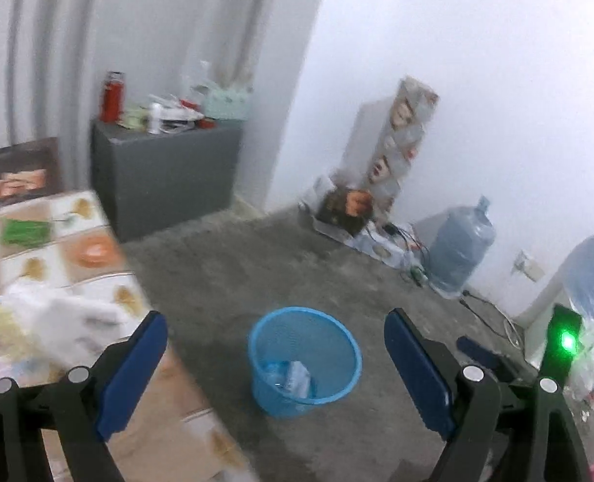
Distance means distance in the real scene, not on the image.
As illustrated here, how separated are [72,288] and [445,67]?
1596 millimetres

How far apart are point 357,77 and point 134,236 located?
1.269 meters

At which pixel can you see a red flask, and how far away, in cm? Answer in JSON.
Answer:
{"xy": [112, 96], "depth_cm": 83.2}

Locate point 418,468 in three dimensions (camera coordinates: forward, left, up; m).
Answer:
(0.607, -0.354, -0.637)

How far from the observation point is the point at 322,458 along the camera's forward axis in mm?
599

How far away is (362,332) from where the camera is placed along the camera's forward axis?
984mm

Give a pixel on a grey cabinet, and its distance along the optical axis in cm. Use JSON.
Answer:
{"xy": [163, 173], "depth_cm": 96.0}

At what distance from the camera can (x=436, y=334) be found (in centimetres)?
106.2

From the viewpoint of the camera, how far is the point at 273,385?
52.6 centimetres

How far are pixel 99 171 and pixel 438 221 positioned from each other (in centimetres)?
155.5

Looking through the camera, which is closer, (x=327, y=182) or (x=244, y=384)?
(x=244, y=384)

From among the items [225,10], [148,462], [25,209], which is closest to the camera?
[148,462]

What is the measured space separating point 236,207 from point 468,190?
113.9cm

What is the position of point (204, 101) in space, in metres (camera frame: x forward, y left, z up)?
(1.028, 0.351, 0.543)

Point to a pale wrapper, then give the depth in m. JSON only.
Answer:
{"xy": [297, 375], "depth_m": 0.735}

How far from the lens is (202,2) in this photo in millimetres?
894

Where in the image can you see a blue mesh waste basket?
(270,392)

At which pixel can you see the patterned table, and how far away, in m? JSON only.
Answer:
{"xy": [197, 417], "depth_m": 0.231}

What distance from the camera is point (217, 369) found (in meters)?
0.732

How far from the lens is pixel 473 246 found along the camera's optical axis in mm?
1171

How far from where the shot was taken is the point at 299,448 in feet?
2.002

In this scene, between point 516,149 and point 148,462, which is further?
point 516,149
